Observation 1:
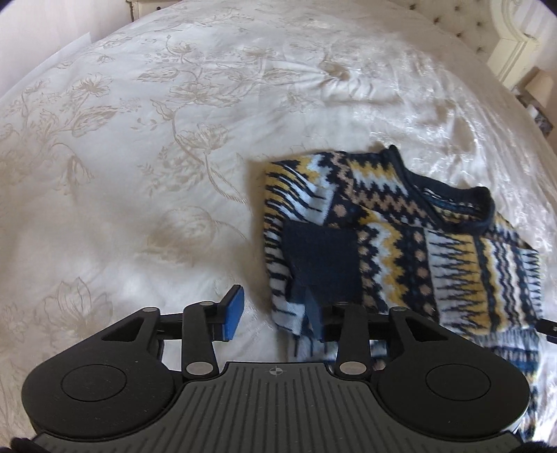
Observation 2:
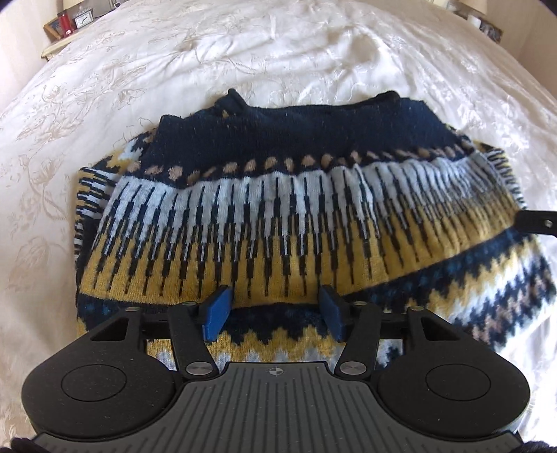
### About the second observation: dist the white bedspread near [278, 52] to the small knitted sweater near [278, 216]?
My estimate is 27.9 cm.

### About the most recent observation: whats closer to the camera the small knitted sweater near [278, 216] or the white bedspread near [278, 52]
It looks like the small knitted sweater is nearer.

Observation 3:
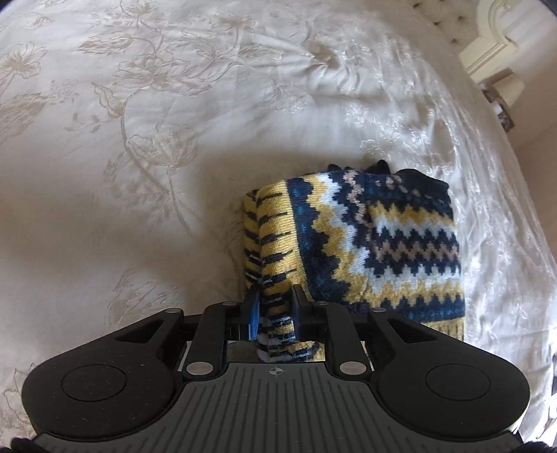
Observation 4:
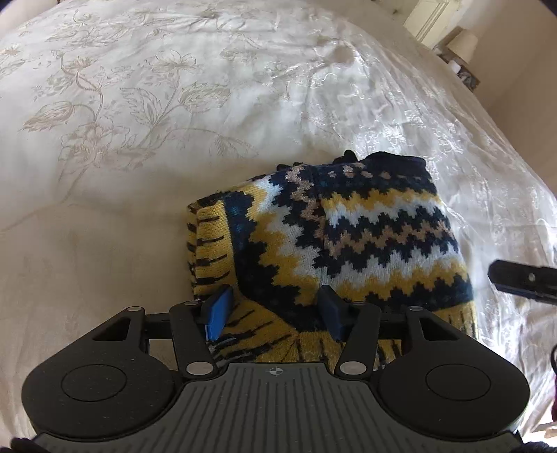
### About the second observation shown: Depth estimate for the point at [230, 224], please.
Somewhere near 16.8 cm.

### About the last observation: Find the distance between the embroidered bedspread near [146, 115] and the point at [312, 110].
About 19.1 cm, straight-line.

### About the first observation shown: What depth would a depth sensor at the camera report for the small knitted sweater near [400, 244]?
Looks like 22.1 cm.

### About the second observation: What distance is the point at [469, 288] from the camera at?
It's about 13.9 cm away.

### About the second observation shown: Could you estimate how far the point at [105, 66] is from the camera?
Depth: 30.0 cm.

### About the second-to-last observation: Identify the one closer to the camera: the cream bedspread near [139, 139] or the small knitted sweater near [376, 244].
That's the cream bedspread.

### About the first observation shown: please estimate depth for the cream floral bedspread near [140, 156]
Its depth is about 21.5 cm.

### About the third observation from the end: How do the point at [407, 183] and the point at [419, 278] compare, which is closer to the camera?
Closer: the point at [419, 278]

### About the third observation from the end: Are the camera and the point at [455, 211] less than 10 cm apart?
no

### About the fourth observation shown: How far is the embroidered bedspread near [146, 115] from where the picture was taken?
I'd say 20.5 cm.

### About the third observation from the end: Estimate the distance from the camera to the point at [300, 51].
Its depth is about 31.1 cm.

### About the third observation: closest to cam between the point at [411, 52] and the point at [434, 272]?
The point at [434, 272], I think.

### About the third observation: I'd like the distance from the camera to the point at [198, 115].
About 18.7 cm from the camera.

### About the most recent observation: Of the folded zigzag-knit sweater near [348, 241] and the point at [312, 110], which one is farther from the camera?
It would be the point at [312, 110].

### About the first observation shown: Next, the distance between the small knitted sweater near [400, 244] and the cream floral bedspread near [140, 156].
Roughly 25.8 cm.

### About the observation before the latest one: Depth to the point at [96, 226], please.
Roughly 13.1 cm.

